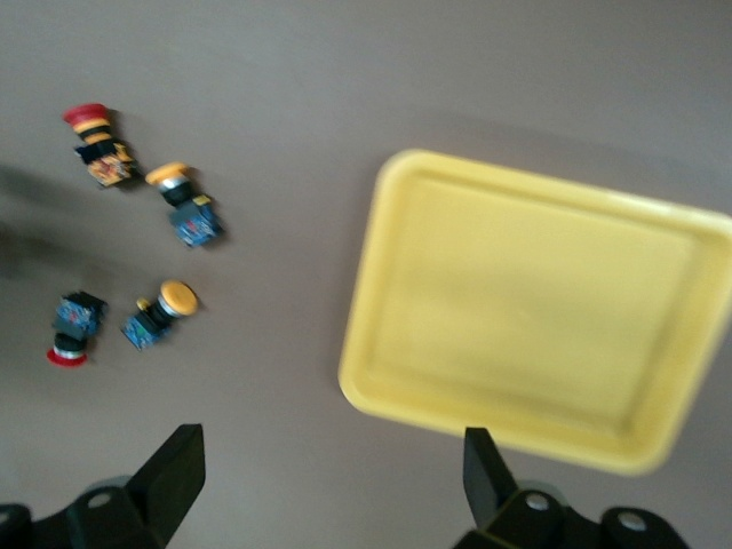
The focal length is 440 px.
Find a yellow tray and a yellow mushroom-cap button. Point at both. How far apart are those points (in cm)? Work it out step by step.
Yellow tray: pixel (544, 311), depth ≈ 44.0 cm
Yellow mushroom-cap button: pixel (176, 294), depth ≈ 45.3 cm
Difference in the image plane ≈ 37.3 cm
Depth difference = 45.3 − 44.0 = 1.3 cm
Total distance = √(difference in the image plane² + depth difference²) = √(37.3² + 1.3²) = 37.3 cm
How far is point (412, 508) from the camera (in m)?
0.52
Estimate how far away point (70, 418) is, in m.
0.54
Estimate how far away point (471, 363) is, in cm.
46.2
